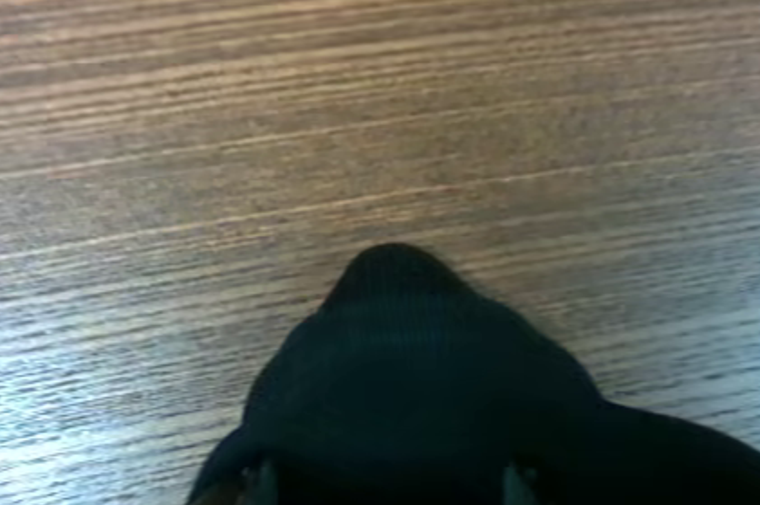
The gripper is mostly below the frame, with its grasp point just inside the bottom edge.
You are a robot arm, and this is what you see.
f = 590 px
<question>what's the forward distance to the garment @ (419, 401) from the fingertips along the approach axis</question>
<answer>roughly 1.1 cm</answer>
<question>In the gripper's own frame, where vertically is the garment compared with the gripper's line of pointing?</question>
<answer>up by 0.7 cm</answer>
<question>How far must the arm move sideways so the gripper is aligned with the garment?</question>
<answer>right by 0.5 cm</answer>
